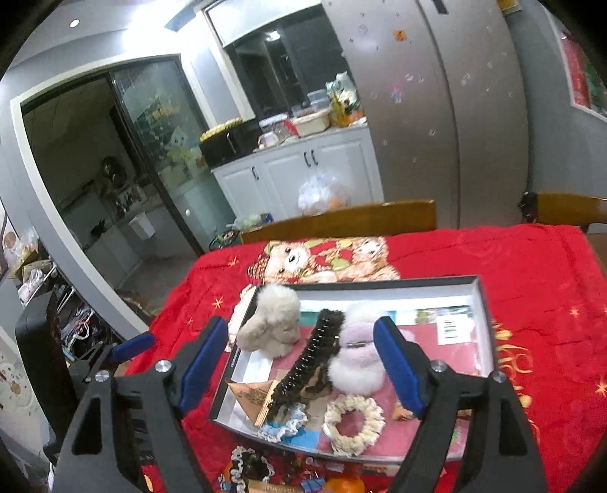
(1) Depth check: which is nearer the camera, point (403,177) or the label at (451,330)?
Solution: label at (451,330)
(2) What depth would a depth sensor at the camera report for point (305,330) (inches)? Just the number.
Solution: 12.0
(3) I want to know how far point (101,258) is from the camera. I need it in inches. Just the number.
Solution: 94.1
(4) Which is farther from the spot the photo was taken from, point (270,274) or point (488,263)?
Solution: point (270,274)
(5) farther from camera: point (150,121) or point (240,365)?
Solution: point (150,121)
